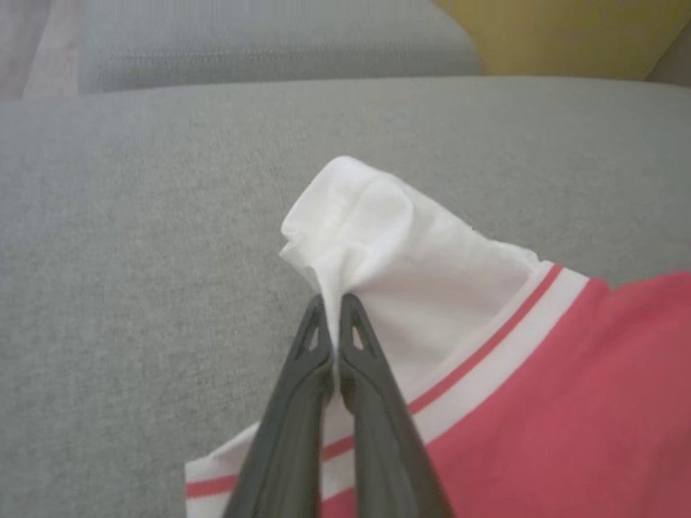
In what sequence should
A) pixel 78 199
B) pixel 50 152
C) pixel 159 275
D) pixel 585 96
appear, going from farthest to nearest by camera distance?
pixel 585 96 → pixel 50 152 → pixel 78 199 → pixel 159 275

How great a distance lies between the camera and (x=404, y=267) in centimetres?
11.3

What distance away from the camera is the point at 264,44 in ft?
1.379

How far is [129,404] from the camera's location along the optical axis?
0.114 metres

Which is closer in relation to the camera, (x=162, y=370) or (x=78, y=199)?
(x=162, y=370)

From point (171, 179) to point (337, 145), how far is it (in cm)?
10.0

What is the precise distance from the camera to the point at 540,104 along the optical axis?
12.16 inches

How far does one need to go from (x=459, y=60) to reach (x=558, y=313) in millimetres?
511

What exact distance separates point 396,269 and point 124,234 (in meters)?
0.127

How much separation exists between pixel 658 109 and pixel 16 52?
154.5cm

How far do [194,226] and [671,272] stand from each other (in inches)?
9.87

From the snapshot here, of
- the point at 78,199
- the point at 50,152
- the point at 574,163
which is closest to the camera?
the point at 78,199

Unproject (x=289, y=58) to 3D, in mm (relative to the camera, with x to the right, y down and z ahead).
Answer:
(-67, -242, 430)

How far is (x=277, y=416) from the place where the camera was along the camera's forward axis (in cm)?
6.4

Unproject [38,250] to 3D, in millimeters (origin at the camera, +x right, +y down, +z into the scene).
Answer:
(-135, -4, 148)

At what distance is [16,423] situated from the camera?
0.105 m

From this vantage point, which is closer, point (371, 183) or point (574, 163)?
point (371, 183)

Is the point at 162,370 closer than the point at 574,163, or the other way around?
the point at 162,370

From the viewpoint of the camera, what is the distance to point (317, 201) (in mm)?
125

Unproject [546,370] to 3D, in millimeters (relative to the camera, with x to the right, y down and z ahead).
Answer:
(75, 42, 130)

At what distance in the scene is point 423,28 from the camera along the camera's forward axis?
0.511m

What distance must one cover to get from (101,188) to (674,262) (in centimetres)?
31.3

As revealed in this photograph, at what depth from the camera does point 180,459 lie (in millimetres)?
107
